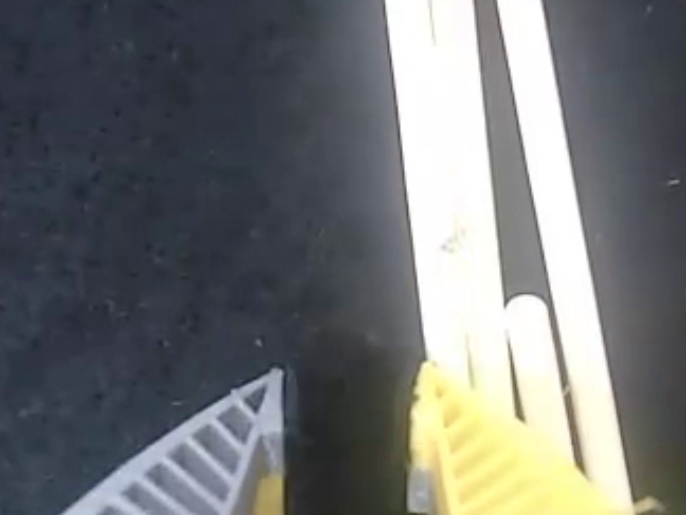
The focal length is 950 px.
Depth of the spot at pixel (587, 386) from the viewer? A rough figure will do. Say it as you would aloud. Fourteen centimetres
Depth of the spot at pixel (627, 75) from the viewer? A rough figure will do. Say it as you would aloud. Fourteen centimetres
Depth of the spot at pixel (81, 193) from the viewer? A rough figure will do. Say it as you would aloud. Fourteen centimetres
